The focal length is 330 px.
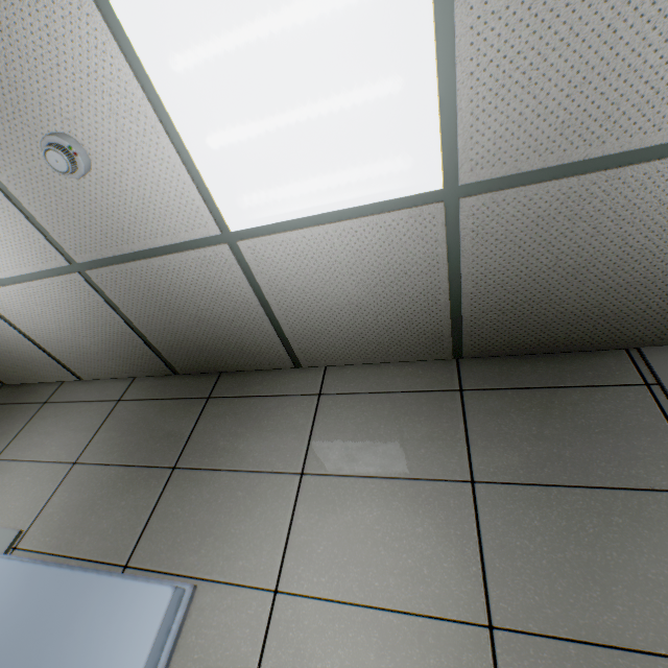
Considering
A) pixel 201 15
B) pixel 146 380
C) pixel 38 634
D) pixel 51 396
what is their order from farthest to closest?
pixel 51 396 → pixel 146 380 → pixel 38 634 → pixel 201 15

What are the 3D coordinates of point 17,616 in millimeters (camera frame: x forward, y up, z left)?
(1442, -1219, 1368)

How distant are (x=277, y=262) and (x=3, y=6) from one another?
3.96 ft

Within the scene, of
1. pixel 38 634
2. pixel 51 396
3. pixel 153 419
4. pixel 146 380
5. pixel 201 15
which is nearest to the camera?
pixel 201 15

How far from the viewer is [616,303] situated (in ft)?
4.97

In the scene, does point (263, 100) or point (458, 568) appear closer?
point (263, 100)

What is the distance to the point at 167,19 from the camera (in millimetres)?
1046

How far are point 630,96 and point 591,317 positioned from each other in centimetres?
93

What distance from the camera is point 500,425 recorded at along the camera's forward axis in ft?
5.29

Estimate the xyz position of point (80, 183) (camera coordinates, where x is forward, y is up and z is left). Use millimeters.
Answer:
(1503, 679, 1139)

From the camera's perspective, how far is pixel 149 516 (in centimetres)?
178

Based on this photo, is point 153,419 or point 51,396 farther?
point 51,396

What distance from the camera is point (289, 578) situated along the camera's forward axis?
1.40 m

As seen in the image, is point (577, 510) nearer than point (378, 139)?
No

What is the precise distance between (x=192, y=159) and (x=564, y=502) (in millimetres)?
2032

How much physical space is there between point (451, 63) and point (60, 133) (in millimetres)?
1498

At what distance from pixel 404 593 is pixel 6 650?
1.62 m

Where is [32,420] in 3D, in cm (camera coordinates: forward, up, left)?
(266, -69, 240)

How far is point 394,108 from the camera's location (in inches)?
44.1

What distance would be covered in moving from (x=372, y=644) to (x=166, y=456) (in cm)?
148

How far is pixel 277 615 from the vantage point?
1.32 m

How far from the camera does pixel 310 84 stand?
111 centimetres

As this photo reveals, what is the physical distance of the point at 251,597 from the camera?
4.56 feet
